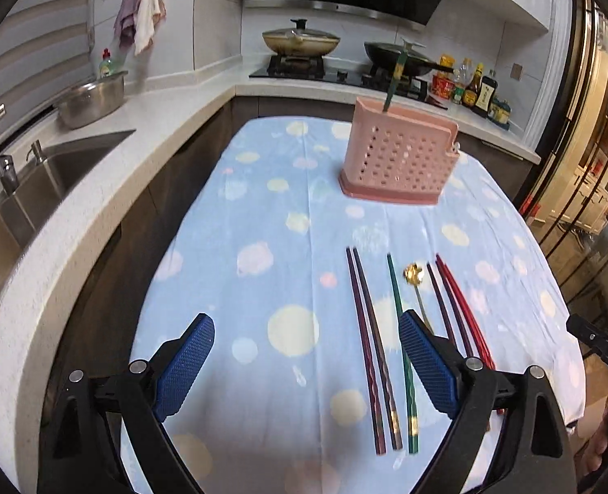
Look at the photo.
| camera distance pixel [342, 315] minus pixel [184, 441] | 10.4cm. |
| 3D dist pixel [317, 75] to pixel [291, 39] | 17.9cm. |
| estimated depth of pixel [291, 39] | 67.8cm. |
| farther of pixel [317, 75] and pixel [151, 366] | Pixel [317, 75]. |
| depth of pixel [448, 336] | 24.1cm. |
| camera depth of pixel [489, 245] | 35.1cm. |
